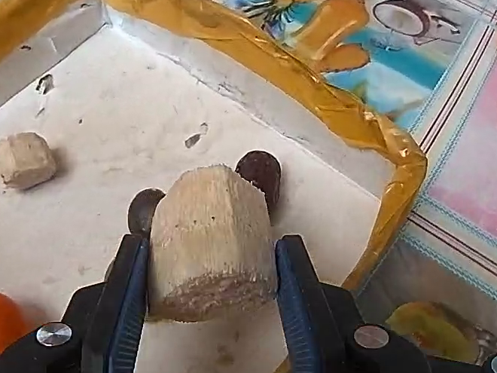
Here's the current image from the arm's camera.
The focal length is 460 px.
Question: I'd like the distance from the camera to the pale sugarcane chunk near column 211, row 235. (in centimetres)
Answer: roughly 10.5 cm

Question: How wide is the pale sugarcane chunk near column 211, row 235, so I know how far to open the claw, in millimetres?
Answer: roughly 30 mm

